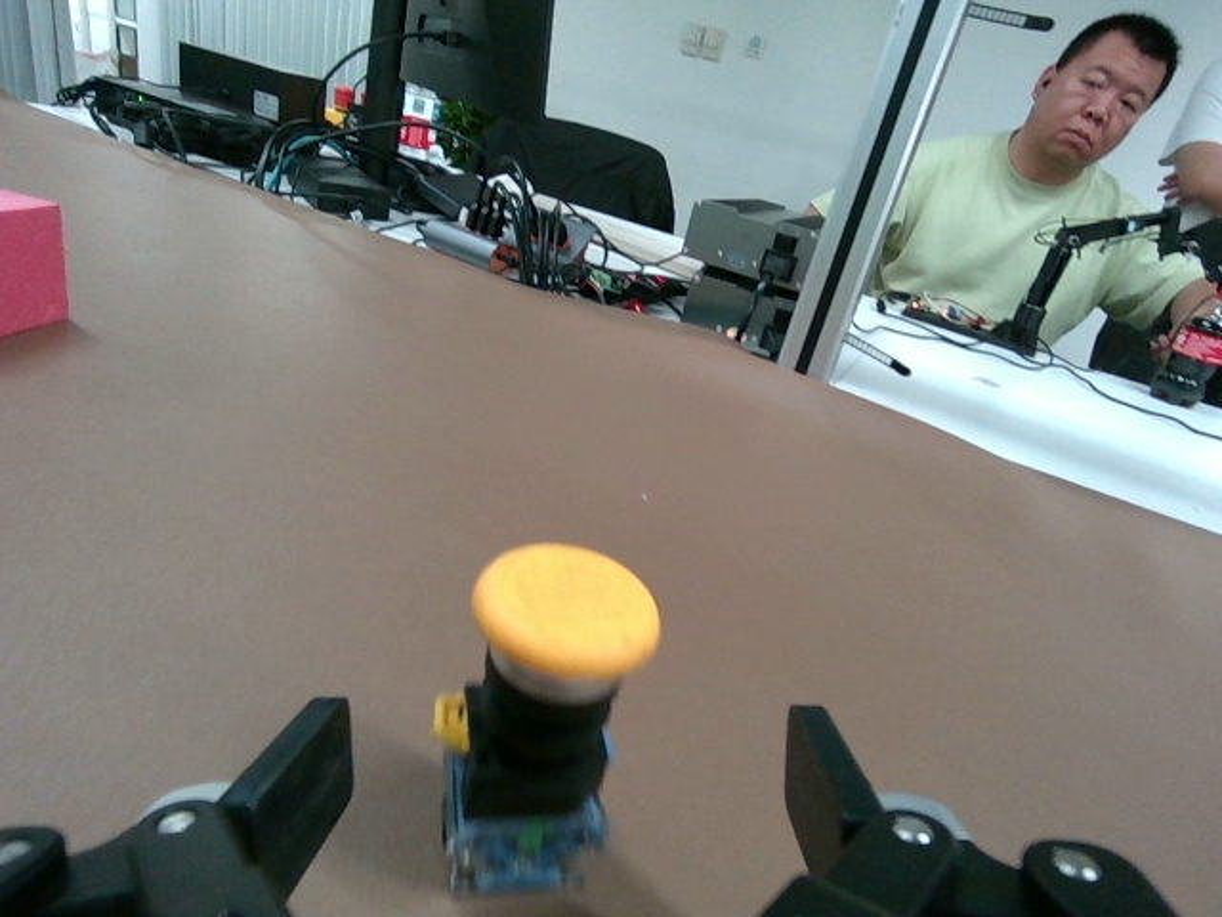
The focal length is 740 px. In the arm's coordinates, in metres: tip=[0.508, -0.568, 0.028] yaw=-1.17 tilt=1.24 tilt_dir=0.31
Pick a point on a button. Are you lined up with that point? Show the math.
Button: pixel (545, 717)
Spot straight below the gripper: (570, 746)
Offset right in the picture ≈ -0.008 m
Offset up in the picture ≈ -0.014 m (measured in the arm's xy plane; from this camera angle, the point appears above the landing spot)
Picture right, in the arm's axes = (cos(yaw), sin(yaw)) = (cos(-1.17), sin(-1.17)) = (0.390, -0.921)
Picture up, in the arm's axes = (-sin(yaw), cos(yaw)) = (0.921, 0.390)
Move = offset right * picture right + offset up * picture up = -0.008 * (0.390, -0.921) + (-0.014) * (0.921, 0.390) = (-0.016, 0.002) m
New position = tip + move = (0.508, -0.568) + (-0.016, 0.002) = (0.492, -0.566) m
Length of the move = sqrt((-0.016)^2 + 0.002^2) = 0.016 m
Lined up (within 0.02 m)? 0.016 < 0.02, so yes
